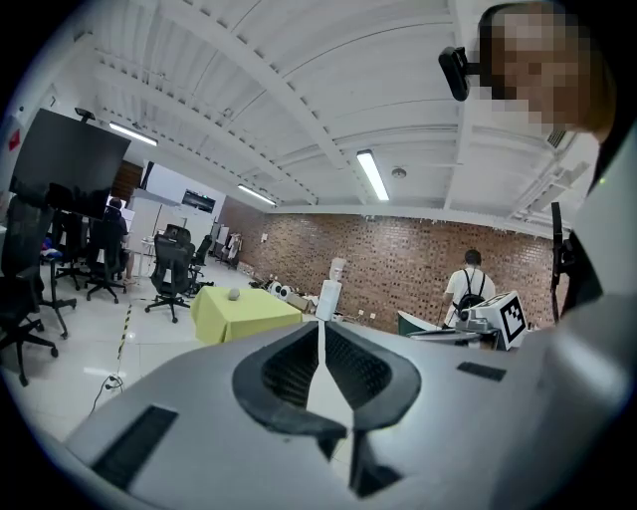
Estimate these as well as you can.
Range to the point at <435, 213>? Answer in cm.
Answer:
about 241.9 cm
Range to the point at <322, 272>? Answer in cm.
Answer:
about 355.2 cm
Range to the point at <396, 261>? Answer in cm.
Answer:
about 270.4 cm
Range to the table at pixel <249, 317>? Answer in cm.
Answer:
about 82.6 cm
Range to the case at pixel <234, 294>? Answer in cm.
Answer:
about 100.3 cm
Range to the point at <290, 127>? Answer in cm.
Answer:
about 181.1 cm
